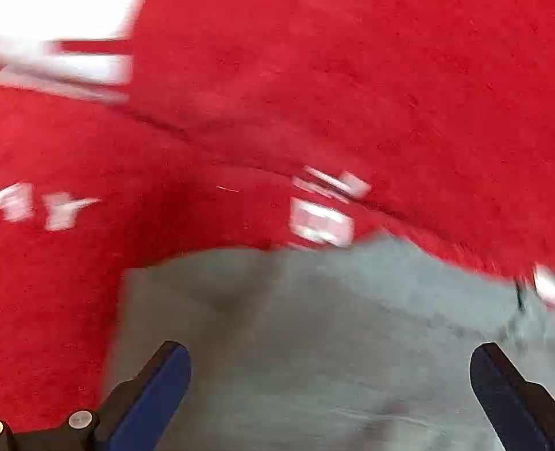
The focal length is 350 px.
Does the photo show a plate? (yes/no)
no
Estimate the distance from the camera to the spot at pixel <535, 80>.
around 13.5 centimeters
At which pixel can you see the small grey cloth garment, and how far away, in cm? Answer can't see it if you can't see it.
<326, 369>, 16.2 centimeters
